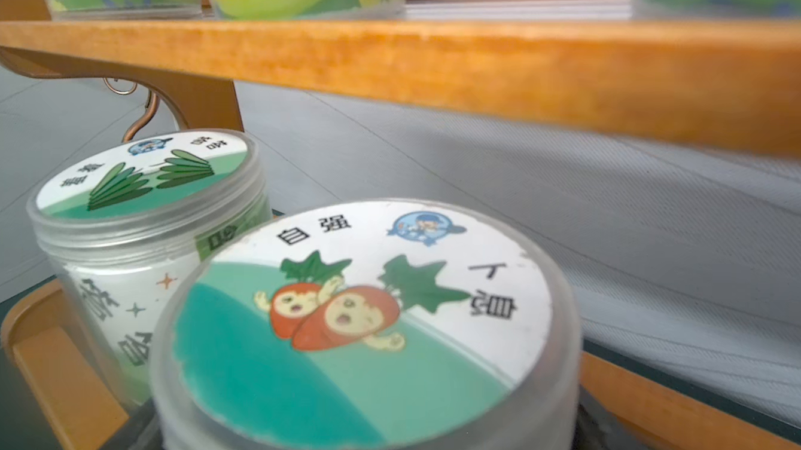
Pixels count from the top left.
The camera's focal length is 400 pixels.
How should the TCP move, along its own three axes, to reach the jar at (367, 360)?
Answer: 0.0 inches right; 1.2 inches up; 0.6 inches back.
